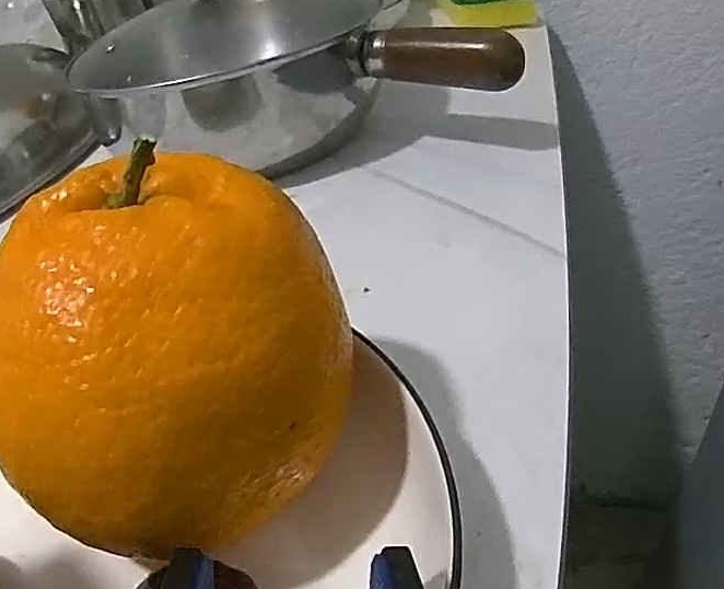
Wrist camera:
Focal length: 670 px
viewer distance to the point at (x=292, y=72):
280 mm
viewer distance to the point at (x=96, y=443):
113 mm
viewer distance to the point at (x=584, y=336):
747 mm
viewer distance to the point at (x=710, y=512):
472 mm
